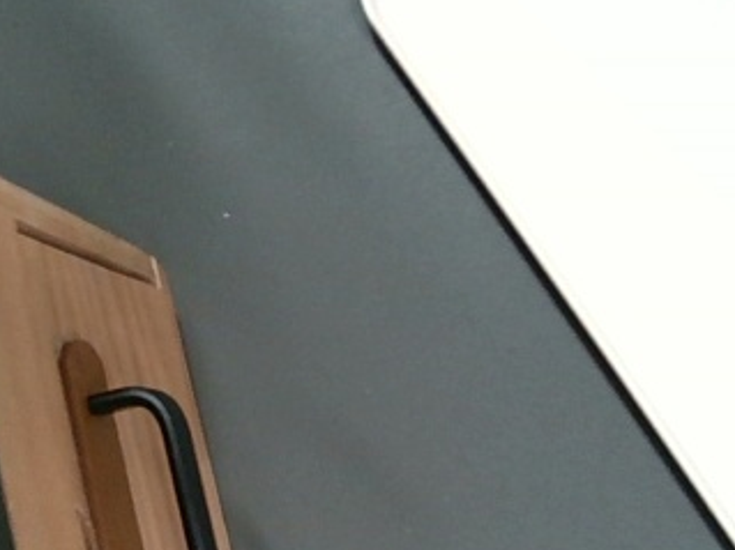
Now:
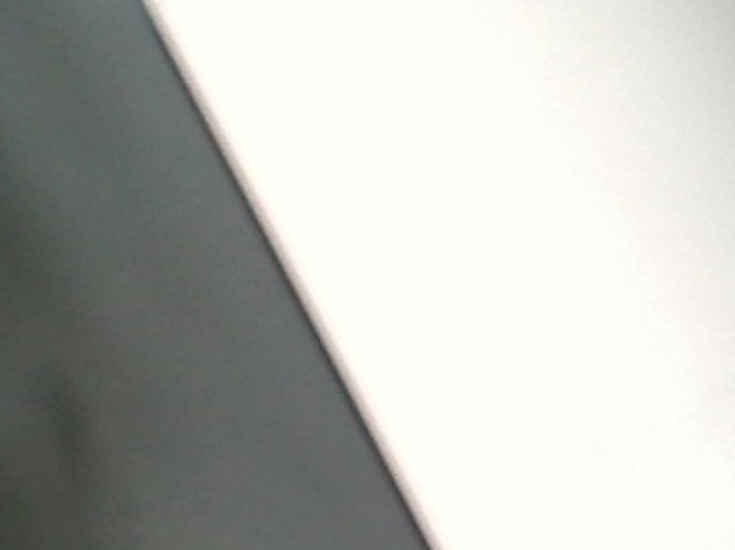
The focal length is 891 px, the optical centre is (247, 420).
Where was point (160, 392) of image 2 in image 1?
[416, 394]
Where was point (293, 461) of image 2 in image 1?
[558, 449]
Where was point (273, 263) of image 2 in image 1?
[518, 256]
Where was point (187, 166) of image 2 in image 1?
[421, 171]
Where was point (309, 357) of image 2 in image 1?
[565, 345]
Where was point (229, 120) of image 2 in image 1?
[459, 121]
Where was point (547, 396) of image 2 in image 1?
out of view
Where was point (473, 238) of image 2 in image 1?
[728, 206]
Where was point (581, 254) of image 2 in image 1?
out of view
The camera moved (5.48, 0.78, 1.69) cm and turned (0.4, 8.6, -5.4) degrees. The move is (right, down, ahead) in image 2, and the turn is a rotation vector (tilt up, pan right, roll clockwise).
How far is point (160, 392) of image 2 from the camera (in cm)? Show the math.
In image 1: (416, 394)
Lens distortion: small
With the camera's turn undone = (416, 394) rotated by (-0.4, -8.6, 5.4) degrees = (282, 410)
Shift in x = 282 - 160 = 122 px
Pixels from centre = 282 - 247 = 35 px
Depth = (focal length · move right - pixels from centre · move ahead) / shift = (891 · 5.48 - 35 · 1.69) / 122 = (4882.68 - 59.15) / 122 = 4823.53 / 122 = 39.5 cm
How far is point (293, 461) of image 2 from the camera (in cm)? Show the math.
In image 1: (558, 449)
Lens distortion: small
With the camera's turn undone = (558, 449) rotated by (-0.4, -8.6, 5.4) degrees = (411, 476)
Shift in x = 411 - 293 = 118 px
Pixels from centre = 411 - 247 = 164 px
Depth = (focal length · move right - pixels from centre · move ahead) / shift = (891 · 5.48 - 164 · 1.69) / 118 = (4882.68 - 277.16) / 118 = 4605.52 / 118 = 39.0 cm
